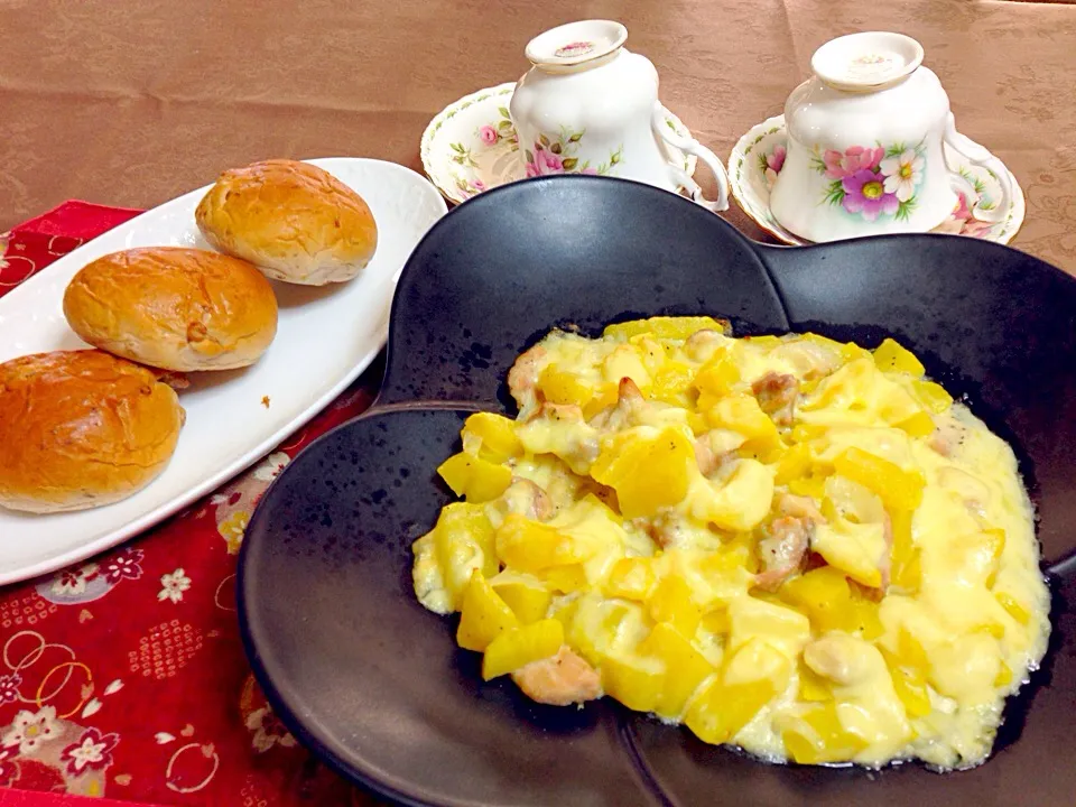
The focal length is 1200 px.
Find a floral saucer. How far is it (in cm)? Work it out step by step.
Location: (771, 158)
Edge pixels: (729, 169), (1025, 212)
Size in pixels = √((1025 − 729)² + (212 − 169)²) = 299 px
True size ≈ 13.6 cm
Depth = focal length × true size ÷ size in pixels = 1200 × 13.6 ÷ 299 = 54.6 cm
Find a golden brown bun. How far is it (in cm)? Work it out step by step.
Location: (174, 307)
Edge pixels: (64, 296), (275, 318)
Size in pixels = √((275 − 64)² + (318 − 296)²) = 212 px
True size ≈ 8.0 cm
Depth = focal length × true size ÷ size in pixels = 1200 × 8.0 ÷ 212 = 45.3 cm
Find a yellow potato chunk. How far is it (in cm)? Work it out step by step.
Location: (664, 327)
Edge pixels: (602, 332), (722, 324)
Size in pixels = √((722 − 602)² + (332 − 324)²) = 120 px
True size ≈ 4.6 cm
Depth = focal length × true size ÷ size in pixels = 1200 × 4.6 ÷ 120 = 46.0 cm
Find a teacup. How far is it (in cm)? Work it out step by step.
Location: (875, 146)
Edge pixels: (810, 61), (981, 220)
Size in pixels = √((981 − 810)² + (220 − 61)²) = 233 px
True size ≈ 9.6 cm
Depth = focal length × true size ÷ size in pixels = 1200 × 9.6 ÷ 233 = 49.4 cm
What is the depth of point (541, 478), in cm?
41.8
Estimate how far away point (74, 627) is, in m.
0.412
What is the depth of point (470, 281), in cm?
46.1
